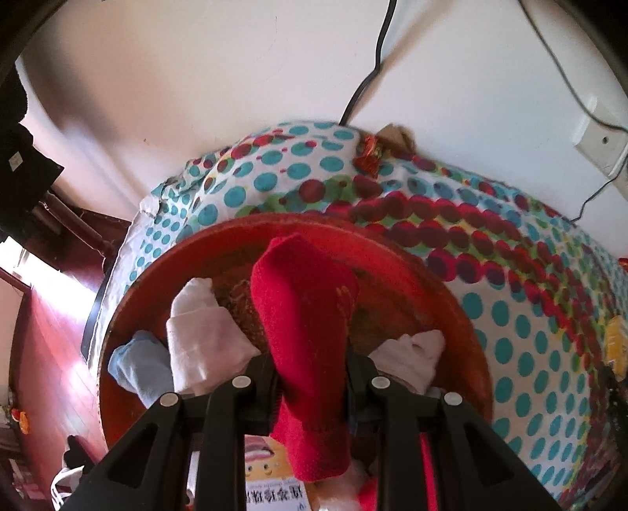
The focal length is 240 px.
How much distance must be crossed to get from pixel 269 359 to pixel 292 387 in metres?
0.016

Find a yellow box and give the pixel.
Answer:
(271, 479)

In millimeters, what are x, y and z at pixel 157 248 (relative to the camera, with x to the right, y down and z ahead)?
(-316, -46, 426)

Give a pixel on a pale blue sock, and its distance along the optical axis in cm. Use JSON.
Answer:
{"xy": [133, 365], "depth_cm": 13.6}

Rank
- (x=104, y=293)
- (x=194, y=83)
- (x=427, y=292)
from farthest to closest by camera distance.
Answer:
(x=104, y=293)
(x=194, y=83)
(x=427, y=292)

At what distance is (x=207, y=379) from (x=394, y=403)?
4.58 inches

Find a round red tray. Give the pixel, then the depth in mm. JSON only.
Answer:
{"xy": [451, 298], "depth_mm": 147}

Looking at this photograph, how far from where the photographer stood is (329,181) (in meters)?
0.224

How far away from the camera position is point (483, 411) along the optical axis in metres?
0.110

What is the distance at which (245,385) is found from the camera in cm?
7.3

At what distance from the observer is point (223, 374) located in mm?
138

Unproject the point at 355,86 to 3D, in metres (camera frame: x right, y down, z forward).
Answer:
(0.052, -0.209, 0.210)

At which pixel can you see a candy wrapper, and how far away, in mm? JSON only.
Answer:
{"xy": [369, 153], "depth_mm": 240}

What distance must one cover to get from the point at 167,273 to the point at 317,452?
0.189m

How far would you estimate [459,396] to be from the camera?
6.1 cm

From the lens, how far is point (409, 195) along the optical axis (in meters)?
0.232

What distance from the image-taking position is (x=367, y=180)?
0.237 m

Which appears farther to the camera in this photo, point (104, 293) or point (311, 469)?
point (104, 293)

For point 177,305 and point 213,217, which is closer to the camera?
point 177,305

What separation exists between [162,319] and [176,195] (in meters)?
0.342

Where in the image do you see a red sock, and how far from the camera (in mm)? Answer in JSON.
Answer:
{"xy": [306, 298], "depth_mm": 86}

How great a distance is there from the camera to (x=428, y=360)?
0.140m
